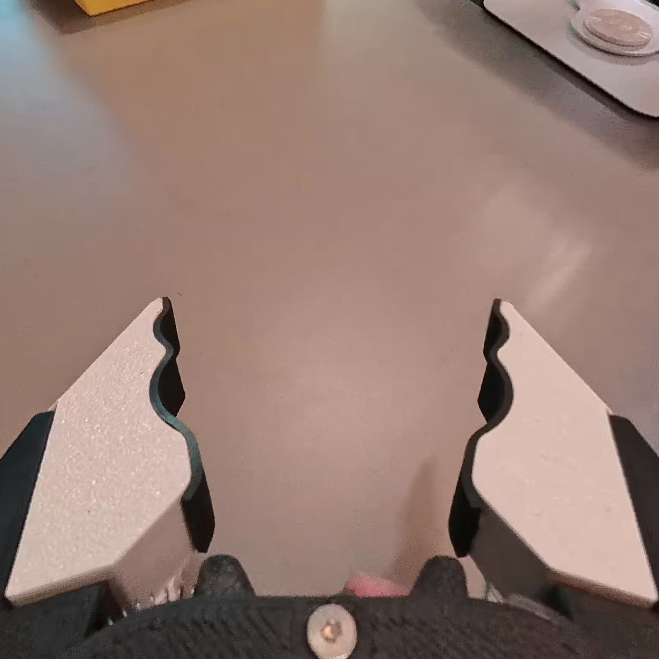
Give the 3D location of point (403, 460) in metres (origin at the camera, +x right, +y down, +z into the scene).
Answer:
(0.035, 0.062, 0.202)

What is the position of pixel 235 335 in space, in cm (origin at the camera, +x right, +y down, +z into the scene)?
(-5.0, 0.3, 23.1)

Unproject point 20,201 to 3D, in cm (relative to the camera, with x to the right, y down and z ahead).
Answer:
(-19.1, -7.9, 27.0)

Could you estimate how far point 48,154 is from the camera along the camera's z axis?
292mm

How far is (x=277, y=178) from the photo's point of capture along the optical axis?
0.29 metres

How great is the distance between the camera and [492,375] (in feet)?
0.33

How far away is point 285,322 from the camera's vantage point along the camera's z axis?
0.24m

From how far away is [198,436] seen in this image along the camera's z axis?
0.661 feet

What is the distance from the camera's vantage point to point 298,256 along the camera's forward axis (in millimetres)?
261

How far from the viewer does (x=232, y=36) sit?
1.248 feet

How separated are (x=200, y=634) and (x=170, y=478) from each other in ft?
0.09

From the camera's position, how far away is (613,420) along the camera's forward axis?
0.274 feet

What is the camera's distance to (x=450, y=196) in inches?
11.58

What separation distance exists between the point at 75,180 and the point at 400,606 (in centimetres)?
31.5

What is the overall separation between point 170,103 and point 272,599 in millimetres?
361
